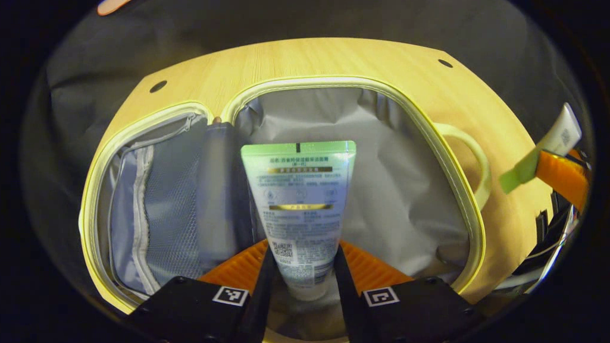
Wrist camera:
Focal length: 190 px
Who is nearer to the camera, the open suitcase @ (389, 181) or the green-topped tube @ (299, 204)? the green-topped tube
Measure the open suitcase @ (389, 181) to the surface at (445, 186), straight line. approx. 0.068 m
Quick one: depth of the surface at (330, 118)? approx. 0.252 m
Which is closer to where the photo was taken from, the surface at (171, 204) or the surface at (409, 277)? the surface at (409, 277)
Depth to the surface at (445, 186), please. approx. 0.162 m
